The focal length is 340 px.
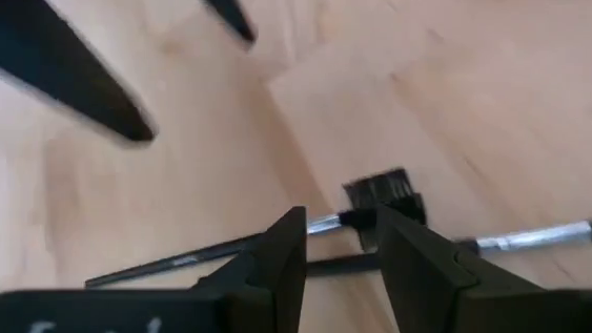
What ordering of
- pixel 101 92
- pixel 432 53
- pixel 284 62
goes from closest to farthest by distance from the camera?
pixel 101 92, pixel 432 53, pixel 284 62

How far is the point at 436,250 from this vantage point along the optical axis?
7.2 centimetres

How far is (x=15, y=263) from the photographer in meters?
0.18

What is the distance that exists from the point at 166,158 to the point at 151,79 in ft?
0.18

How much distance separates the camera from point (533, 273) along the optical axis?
0.10 meters

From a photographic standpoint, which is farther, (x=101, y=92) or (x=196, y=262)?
(x=196, y=262)

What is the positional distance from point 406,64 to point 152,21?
0.16 m

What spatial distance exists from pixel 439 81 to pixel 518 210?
0.180ft

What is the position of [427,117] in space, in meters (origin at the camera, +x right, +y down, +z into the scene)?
(0.049, -0.018, 0.125)

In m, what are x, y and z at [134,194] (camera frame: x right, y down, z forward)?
(-0.079, 0.014, 0.169)

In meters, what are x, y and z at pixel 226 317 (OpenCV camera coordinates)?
(-0.008, 0.017, 0.038)

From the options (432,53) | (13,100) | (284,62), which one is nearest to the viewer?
(432,53)

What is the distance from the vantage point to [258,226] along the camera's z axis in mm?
136

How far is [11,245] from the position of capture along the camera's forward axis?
0.19 m

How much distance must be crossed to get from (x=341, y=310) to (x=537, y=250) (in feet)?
0.21

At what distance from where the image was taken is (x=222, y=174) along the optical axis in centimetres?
15.2

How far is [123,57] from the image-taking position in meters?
0.21

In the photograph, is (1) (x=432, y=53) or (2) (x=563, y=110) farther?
(1) (x=432, y=53)

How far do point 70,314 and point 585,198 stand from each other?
0.13 metres

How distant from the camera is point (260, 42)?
0.17 metres

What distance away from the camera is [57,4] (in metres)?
0.27

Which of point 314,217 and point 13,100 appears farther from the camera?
point 13,100

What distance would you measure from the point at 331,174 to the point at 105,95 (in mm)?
79
